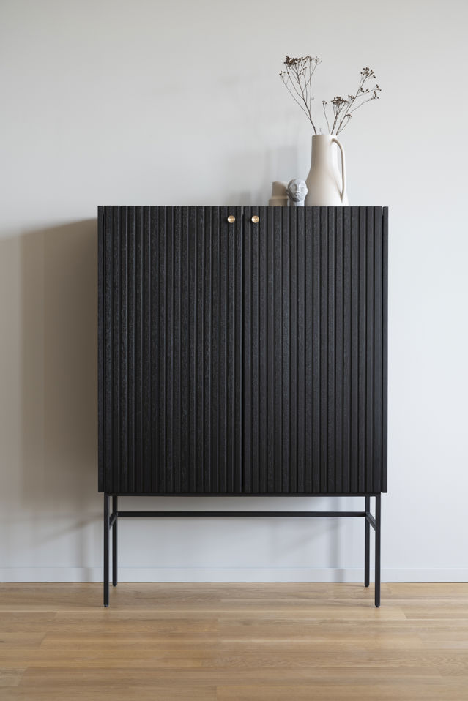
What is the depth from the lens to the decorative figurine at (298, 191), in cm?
429.3
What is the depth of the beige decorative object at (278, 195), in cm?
437.5
